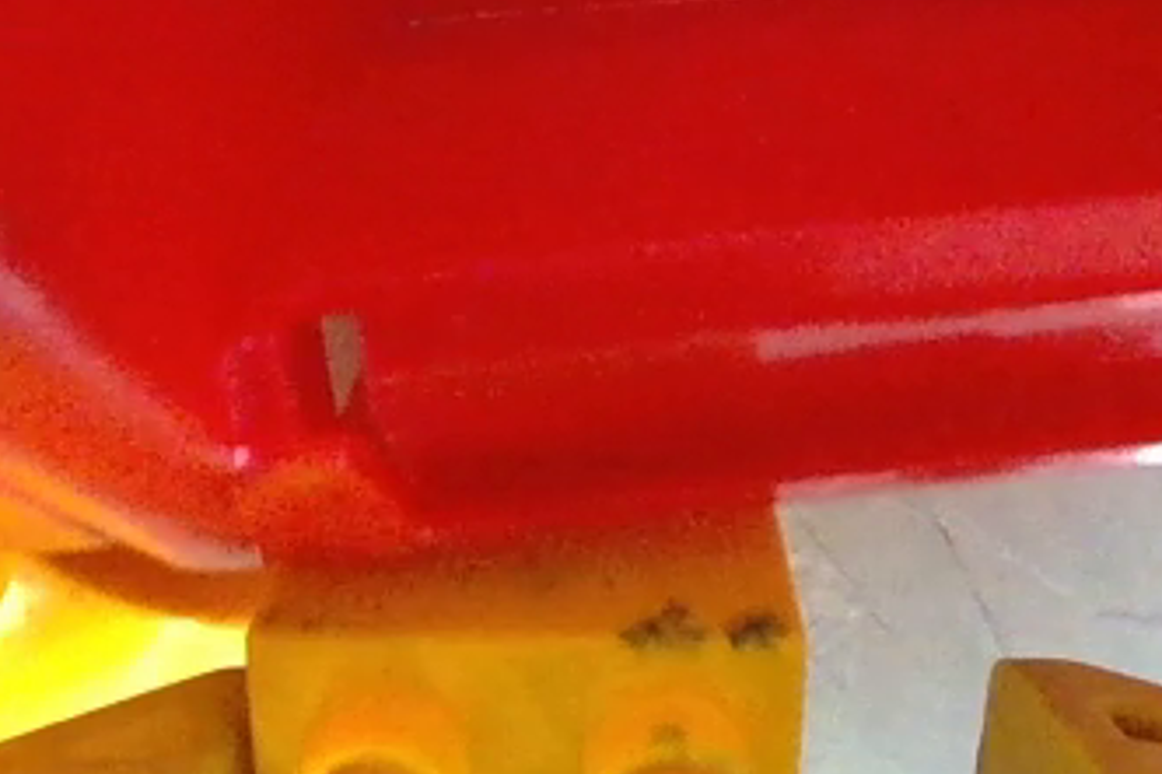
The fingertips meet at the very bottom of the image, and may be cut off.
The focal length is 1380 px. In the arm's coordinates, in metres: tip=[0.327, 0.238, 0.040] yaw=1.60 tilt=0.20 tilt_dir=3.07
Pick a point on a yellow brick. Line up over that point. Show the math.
Yellow brick: at (530, 758)
Spot straight below the gripper: (639, 741)
Error right in the image ≈ -0.006 m
Error up in the image ≈ 0.009 m
Image right, in the arm's axes = (cos(yaw), sin(yaw)) = (cos(1.60), sin(1.60)) = (-0.029, 1.000)
Image up, in the arm's axes = (-sin(yaw), cos(yaw)) = (-1.000, -0.029)
Move = error right × image right + error up × image up = -0.006 × (-0.029, 1.000) + 0.009 × (-1.000, -0.029) = (-0.009, -0.006) m
Goal = tip + move = (0.327, 0.238) + (-0.009, -0.006) = (0.318, 0.232) m
Distance to move = √((-0.009)² + (-0.006)²) = 0.011 m
Lined up before the move (within 0.02 m)? 0.011 < 0.02, so yes
